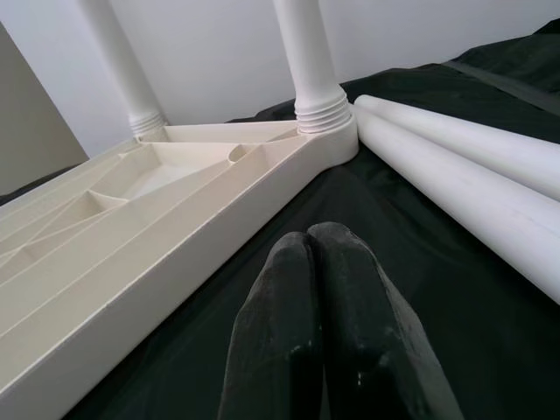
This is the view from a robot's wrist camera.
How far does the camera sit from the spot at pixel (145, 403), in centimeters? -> The spot at pixel (145, 403) sits about 17.3 cm away.
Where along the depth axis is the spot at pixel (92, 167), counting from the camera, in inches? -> Maybe 17.9 in.
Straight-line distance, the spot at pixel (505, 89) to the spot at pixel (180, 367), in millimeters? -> Approximately 366 mm.
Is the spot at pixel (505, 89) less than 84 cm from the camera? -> Yes
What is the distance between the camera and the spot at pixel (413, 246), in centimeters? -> The depth is 20.3 cm.
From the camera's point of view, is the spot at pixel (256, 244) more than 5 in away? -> Yes
